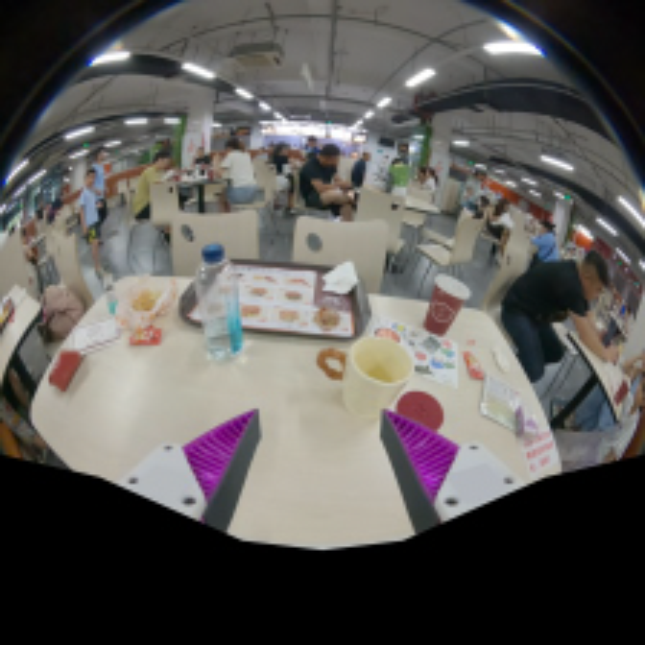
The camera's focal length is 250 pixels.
Depth of the pale desk at 174,404 from the viewer (meters)?
Answer:
Roughly 0.334 meters from the viewpoint.
i need the depth for the tray at 272,300
Use meters.
Answer:
I'd say 0.575 meters.
Need to know if the surface at 286,171 is further from the camera than the surface at 329,292. True or false?
Answer:
true
Please report the distance between the lens and the surface at 269,113. Use meters.
Answer:
5.001 meters from the camera.
